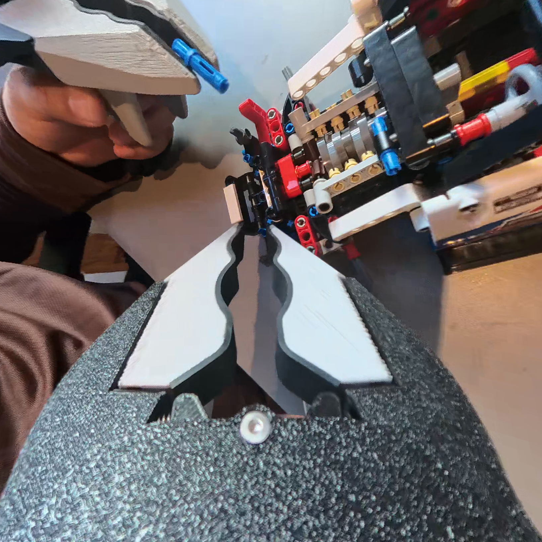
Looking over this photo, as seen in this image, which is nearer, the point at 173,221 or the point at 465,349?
the point at 465,349

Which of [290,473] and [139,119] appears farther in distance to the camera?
[139,119]

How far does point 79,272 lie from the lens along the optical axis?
0.374m

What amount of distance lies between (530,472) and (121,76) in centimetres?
23.3

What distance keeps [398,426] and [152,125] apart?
0.660ft

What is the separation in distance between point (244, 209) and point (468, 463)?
0.472 ft

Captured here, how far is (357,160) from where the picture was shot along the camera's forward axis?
0.410 feet

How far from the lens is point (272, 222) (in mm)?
161

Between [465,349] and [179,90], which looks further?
[465,349]

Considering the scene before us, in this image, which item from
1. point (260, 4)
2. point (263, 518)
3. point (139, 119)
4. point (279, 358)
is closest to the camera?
point (263, 518)

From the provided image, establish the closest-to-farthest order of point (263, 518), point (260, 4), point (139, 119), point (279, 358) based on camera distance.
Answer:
point (263, 518), point (279, 358), point (139, 119), point (260, 4)

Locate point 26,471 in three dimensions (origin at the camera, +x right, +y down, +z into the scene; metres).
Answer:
(-0.045, 0.036, 0.049)

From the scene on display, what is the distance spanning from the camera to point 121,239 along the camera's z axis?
0.270m

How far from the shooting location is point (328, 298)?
0.296 feet

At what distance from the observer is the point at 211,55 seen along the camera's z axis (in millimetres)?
89

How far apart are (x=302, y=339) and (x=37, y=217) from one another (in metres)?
0.355

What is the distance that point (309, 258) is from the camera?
0.109 metres

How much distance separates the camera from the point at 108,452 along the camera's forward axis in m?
0.048

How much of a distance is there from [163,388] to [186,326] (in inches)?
0.73

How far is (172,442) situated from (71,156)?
228mm

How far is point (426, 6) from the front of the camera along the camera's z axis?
109 millimetres

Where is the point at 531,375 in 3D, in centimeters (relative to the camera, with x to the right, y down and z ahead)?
(11.2, 4.4, 12.5)

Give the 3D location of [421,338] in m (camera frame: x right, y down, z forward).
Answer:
(0.077, 0.034, 0.145)
